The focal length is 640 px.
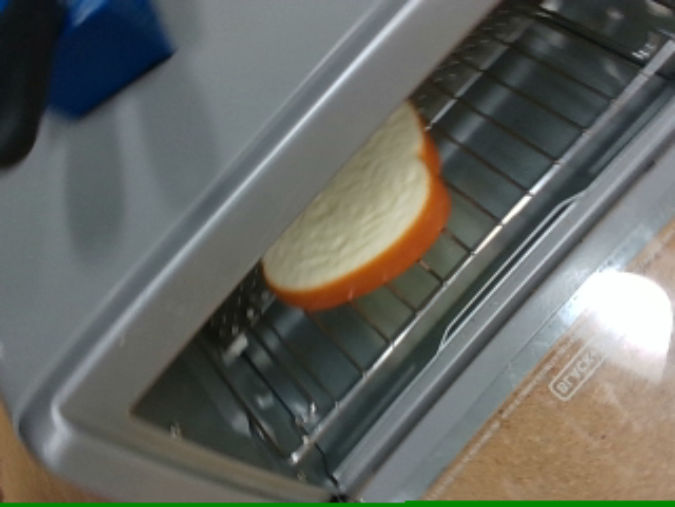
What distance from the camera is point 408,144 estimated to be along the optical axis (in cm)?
29.7

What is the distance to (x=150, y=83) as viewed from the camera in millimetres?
243

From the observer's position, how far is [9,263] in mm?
242

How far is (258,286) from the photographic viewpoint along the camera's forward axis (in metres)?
0.372

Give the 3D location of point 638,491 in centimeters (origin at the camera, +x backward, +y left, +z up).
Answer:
(-34.1, -15.2, -12.5)

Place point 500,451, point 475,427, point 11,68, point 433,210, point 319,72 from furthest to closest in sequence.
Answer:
point 500,451 > point 475,427 > point 433,210 > point 319,72 > point 11,68

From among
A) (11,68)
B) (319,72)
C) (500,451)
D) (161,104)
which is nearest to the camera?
(11,68)

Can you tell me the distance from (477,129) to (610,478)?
0.682 feet

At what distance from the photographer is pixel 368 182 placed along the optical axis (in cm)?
29.8

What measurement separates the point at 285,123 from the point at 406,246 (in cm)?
9.7

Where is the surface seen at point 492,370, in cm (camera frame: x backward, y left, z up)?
(-32.7, -7.3, -6.0)

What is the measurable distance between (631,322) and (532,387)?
0.061 m

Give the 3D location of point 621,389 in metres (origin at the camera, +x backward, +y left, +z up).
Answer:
(-0.350, -0.147, -0.074)

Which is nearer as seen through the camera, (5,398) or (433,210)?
(5,398)

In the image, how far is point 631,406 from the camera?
1.166 feet

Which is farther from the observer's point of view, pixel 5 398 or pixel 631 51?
pixel 631 51

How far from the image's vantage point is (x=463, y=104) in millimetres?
397

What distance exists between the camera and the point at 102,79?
239 millimetres

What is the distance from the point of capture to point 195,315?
0.218m

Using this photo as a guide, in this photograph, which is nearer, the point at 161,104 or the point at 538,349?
the point at 161,104

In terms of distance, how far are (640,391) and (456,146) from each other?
17.1 centimetres

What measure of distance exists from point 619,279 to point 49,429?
0.866 feet
